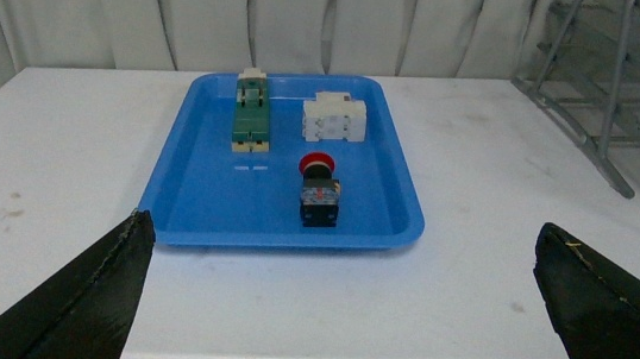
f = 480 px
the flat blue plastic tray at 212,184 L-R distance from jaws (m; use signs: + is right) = -0.095
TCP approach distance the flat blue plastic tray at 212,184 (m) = 0.330
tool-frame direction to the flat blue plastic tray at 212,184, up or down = down
